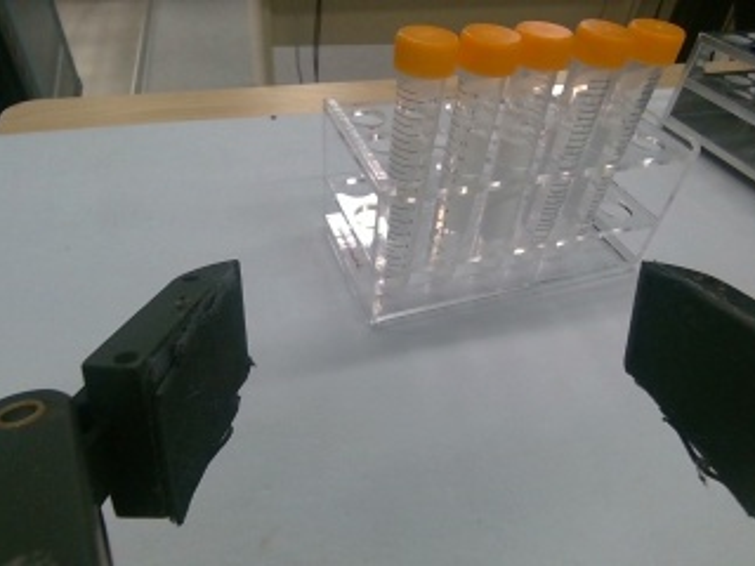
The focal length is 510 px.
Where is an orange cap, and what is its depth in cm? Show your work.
Pixel: (423, 41)
Edge pixels: (395, 51), (456, 51)
Span in the image = 456 - 395 = 61 px
Real span ≈ 1.9 cm
Distance from the camera = focal length × real span / span in the image = 510 × 1.9 / 61 = 15.9 cm
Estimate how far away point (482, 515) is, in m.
0.173
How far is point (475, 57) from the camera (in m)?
0.168
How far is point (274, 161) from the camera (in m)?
0.330
